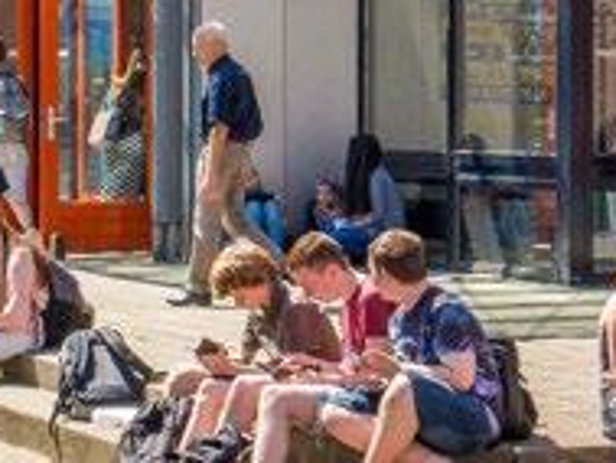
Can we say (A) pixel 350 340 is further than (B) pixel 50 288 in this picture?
No

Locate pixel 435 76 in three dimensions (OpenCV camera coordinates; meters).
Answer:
(0.70, -0.86, 18.14)

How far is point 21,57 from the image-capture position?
20.5 meters

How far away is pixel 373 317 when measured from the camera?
9.40 metres

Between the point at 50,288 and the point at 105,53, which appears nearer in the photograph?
the point at 50,288

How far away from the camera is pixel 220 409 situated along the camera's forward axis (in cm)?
968

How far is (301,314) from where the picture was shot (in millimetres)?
9875

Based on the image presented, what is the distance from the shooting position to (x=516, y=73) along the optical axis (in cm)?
1714

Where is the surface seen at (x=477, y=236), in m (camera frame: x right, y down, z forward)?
(0.90, 0.03, 17.50)

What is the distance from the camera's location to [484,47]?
17.5 metres

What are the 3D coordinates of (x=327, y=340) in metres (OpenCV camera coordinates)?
(0.06, 0.33, 9.87)

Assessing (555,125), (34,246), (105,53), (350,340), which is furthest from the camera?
(105,53)

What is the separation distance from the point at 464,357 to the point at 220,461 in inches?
32.8

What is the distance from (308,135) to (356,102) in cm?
37

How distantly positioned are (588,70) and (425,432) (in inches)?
293

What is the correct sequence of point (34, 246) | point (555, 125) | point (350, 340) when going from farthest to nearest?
1. point (555, 125)
2. point (34, 246)
3. point (350, 340)

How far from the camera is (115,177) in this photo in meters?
19.7

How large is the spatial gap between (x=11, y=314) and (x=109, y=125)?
6.40 metres

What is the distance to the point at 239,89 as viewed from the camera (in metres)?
14.1

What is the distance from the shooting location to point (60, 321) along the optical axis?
12.6 m

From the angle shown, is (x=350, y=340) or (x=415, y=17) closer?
(x=350, y=340)

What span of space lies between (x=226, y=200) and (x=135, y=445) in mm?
4471

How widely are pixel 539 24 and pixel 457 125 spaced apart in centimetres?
100
